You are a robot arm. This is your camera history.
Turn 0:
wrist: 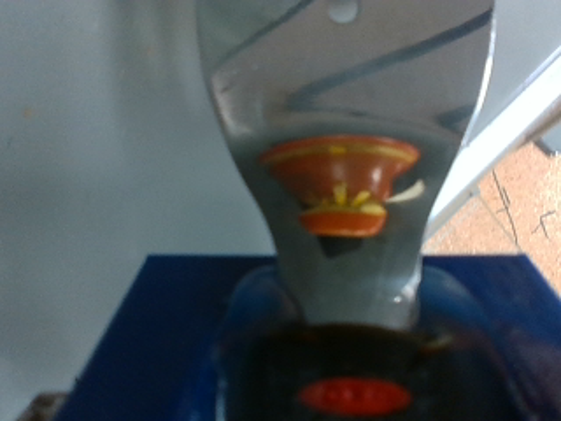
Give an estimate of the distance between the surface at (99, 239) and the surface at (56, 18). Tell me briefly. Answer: Looks like 6.0 cm.
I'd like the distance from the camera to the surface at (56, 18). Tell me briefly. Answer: 14.4 cm from the camera.
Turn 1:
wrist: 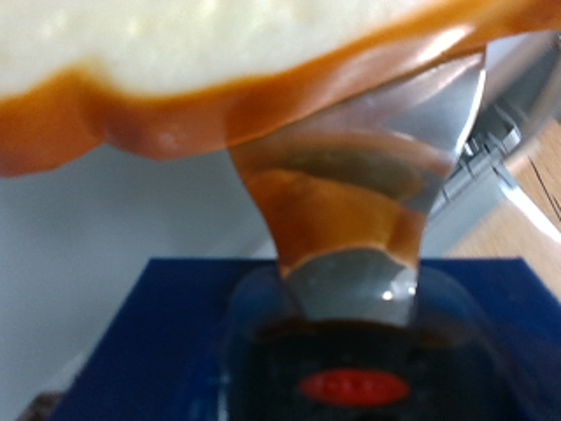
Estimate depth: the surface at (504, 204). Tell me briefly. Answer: Roughly 34.9 cm.
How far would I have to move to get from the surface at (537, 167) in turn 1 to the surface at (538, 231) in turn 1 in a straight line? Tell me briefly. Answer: About 4.9 cm apart.
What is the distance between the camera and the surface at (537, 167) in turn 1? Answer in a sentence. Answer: It's roughly 41.3 cm from the lens.
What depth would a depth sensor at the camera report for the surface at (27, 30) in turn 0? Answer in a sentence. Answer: The camera is 14.3 cm from the surface at (27, 30) in turn 0.
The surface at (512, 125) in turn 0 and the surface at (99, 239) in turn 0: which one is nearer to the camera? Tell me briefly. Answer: Going with the surface at (99, 239) in turn 0.
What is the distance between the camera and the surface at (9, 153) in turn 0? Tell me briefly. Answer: Somewhere near 14.1 cm.
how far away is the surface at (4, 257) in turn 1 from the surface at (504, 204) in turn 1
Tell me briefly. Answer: Somewhere around 29.4 cm.
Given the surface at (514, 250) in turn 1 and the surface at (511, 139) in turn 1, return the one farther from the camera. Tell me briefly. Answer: The surface at (514, 250) in turn 1.
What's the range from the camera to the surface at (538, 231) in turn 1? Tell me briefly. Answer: Estimated at 40.2 cm.
